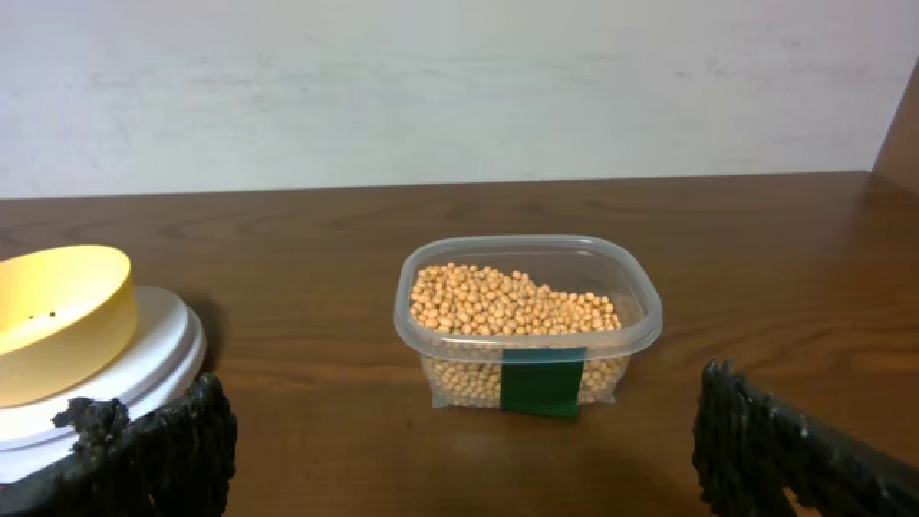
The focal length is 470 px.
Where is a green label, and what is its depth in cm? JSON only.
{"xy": [540, 385], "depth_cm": 26.8}
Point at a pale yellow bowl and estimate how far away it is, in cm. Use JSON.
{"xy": [91, 331], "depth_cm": 26.2}
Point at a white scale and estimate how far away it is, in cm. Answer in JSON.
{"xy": [148, 375], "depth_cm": 28.4}
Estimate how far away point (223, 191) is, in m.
0.612
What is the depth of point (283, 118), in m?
0.558
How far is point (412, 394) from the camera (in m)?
0.314
